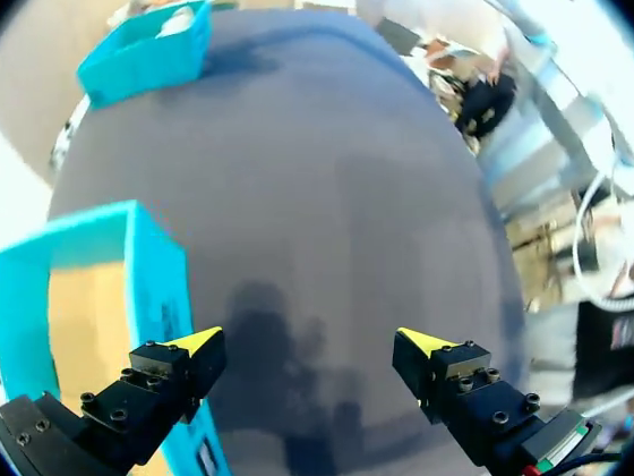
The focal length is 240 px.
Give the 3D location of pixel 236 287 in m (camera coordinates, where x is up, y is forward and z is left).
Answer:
(-0.062, 0.285, 0.102)

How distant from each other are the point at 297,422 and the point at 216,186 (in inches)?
13.62

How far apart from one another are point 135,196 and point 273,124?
0.874ft

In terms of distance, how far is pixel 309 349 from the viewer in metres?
0.278

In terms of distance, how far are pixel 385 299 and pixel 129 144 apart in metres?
0.515

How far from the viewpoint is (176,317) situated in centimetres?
20.8

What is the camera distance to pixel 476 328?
33.9 centimetres

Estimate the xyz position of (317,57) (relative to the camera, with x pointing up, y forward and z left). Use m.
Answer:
(0.489, 0.515, -0.005)

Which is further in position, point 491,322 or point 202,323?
point 491,322

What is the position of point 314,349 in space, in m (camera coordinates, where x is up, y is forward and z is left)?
(-0.140, 0.279, 0.003)

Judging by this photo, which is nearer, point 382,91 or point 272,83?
point 272,83

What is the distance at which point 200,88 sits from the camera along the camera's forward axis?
15.56 inches

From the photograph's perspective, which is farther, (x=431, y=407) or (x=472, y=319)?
(x=472, y=319)

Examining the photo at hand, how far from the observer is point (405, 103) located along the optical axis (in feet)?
1.667

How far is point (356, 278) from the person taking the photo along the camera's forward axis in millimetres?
324

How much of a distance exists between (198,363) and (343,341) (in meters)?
0.240

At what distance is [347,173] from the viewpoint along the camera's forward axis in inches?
15.04

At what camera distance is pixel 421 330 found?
318mm

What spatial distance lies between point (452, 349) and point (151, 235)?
0.767 feet

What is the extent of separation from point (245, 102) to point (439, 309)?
50.9cm

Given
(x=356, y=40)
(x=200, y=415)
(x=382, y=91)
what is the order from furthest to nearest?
(x=356, y=40) → (x=382, y=91) → (x=200, y=415)

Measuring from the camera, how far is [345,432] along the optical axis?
0.245 metres

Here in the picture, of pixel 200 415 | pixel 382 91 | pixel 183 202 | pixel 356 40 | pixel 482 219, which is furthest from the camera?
pixel 356 40
